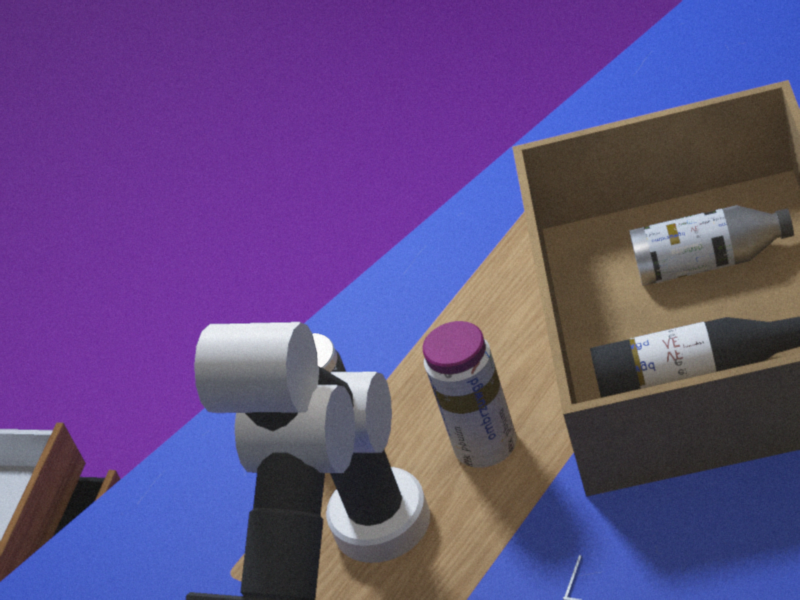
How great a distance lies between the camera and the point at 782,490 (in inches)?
68.83

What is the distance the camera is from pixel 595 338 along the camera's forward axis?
6.378ft

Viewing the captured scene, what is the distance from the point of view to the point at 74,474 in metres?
2.803

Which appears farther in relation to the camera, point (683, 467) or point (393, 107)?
point (393, 107)

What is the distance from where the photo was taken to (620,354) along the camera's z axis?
1836mm

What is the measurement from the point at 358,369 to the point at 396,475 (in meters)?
0.200

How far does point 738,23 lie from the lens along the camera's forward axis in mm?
2268

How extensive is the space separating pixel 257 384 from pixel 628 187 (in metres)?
0.682

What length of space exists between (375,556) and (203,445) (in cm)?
27.6

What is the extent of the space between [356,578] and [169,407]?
1615mm

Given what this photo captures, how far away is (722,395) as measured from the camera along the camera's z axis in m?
1.719

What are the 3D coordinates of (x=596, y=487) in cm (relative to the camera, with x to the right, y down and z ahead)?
(18.8, 17.9, 179.2)

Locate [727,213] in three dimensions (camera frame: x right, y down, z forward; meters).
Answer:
(0.340, -0.090, 1.941)

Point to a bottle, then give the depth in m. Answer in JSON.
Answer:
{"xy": [706, 242], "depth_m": 1.933}

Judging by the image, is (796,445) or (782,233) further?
(782,233)

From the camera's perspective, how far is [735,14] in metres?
2.282

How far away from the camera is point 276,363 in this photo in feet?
4.930
